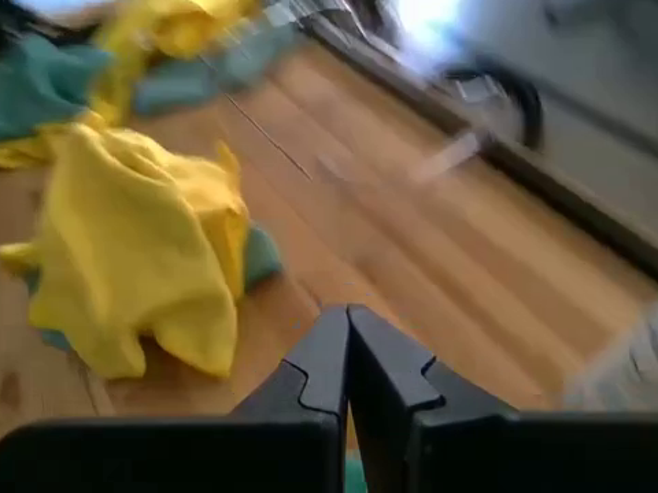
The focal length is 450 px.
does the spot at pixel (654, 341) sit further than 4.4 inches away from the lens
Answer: Yes
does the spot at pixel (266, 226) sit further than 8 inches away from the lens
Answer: Yes
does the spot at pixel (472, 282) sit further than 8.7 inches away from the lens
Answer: Yes
